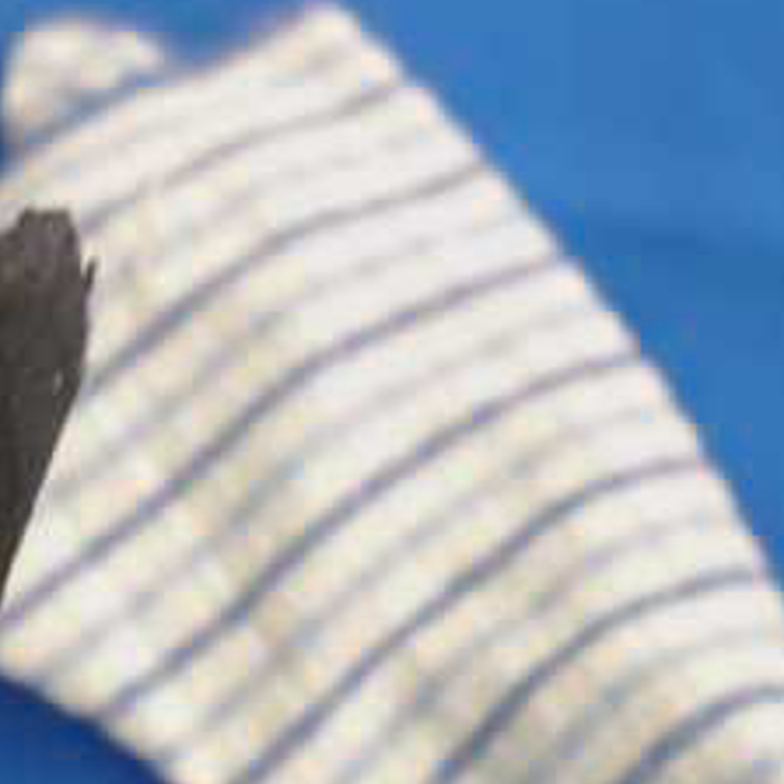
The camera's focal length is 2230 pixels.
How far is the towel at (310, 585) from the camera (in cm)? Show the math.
Actual size ≈ 13.6 cm
Edge pixels: (117, 741), (628, 332)
Size in the image = √((628 - 117)² + (741 - 332)²) = 655 px
Distance from the camera = focal length · actual size / size in the image = 2230 · 13.6 / 655 = 46.3 cm
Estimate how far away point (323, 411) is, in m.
0.464
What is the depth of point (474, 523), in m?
0.451
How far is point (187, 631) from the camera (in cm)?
44.4
